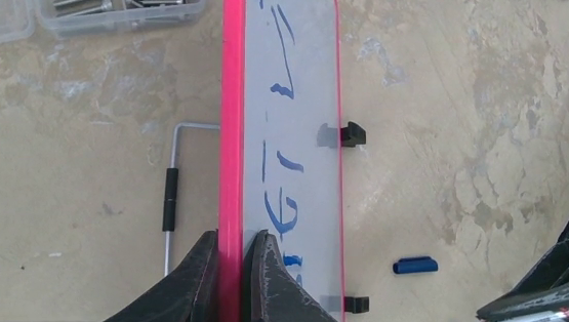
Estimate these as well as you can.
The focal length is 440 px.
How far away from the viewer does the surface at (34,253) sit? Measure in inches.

13.2

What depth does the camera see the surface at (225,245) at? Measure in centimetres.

12.2

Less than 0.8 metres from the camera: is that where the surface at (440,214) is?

yes

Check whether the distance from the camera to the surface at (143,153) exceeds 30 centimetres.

yes

